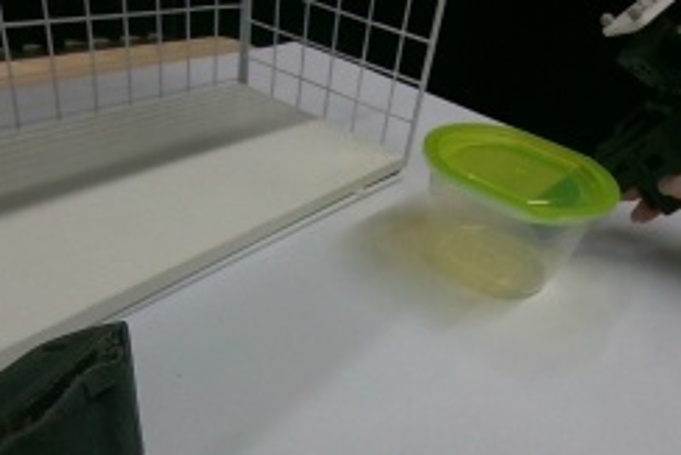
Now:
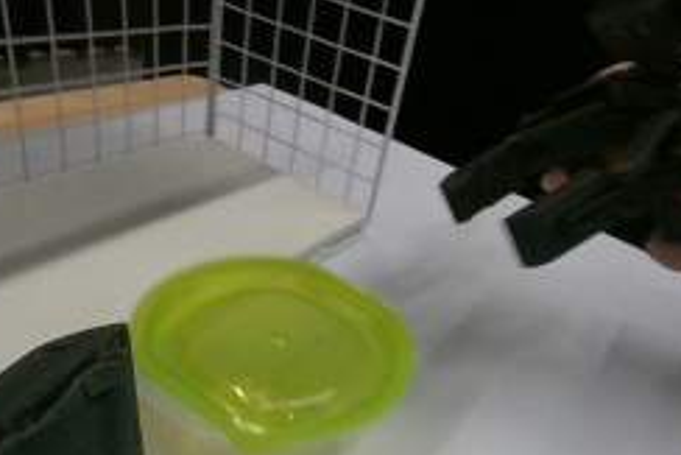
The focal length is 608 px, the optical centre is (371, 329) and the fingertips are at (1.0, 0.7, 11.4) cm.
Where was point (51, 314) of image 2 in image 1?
[82, 237]
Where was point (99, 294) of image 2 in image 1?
[131, 221]
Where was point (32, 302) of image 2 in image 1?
[63, 226]
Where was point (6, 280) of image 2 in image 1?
[38, 205]
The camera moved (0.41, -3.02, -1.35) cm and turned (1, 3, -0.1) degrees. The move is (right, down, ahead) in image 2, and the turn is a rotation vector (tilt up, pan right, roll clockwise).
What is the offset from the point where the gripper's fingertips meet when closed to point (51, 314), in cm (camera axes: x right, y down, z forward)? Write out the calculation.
In image 1: (82, 237)
Lens distortion: small
Corrected for the turn = (82, 237) rotated by (-1, -3, 0.1) degrees = (43, 245)
Shift in y = 245 − 314 = -69 px
Pixels from centre = 245 − 329 = -84 px
Depth = (focal length × move down − pixels from centre × move ahead) ÷ shift = (608 × (-3.02) − (-84) × (-1.35)) ÷ (-69) = (-1836.16 − 113.4) ÷ (-69) = -1949.56 ÷ (-69) = 28.3 cm
Right of the camera = (x − centre x) × depth ÷ focal length = (51 − 371) × 28.3 ÷ 608 = -14.9 cm
Down from the camera = (y − centre y) × depth ÷ focal length = (314 − 329) × 28.3 ÷ 608 = -0.7 cm
From the fingertips = (right, down, depth) − fingertips = (-14.9, -0.7, 28.3) − (1.0, 0.7, 11.4) = (-15.9, -1.4, 16.9) cm
Is that point where the fingertips would close? no
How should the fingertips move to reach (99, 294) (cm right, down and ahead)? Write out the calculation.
In image 1: (131, 221)
Lens distortion: small
Corrected for the turn = (131, 221) rotated by (-1, -3, 0.1) degrees = (94, 229)
Shift in y = 229 − 294 = -65 px
Pixels from centre = 229 − 329 = -100 px
Depth = (focal length × move down − pixels from centre × move ahead) ÷ shift = (608 × (-3.02) − (-100) × (-1.35)) ÷ (-65) = (-1836.16 − 135) ÷ (-65) = -1971.16 ÷ (-65) = 30.3 cm
Right of the camera ≈ -13.7 cm
Down from the camera ≈ -1.8 cm
From the fingertips = (right, down, depth) − fingertips = (-13.7, -1.8, 30.3) − (1.0, 0.7, 11.4) = (-14.7, -2.5, 18.9) cm
Is that point where the fingertips would close? no
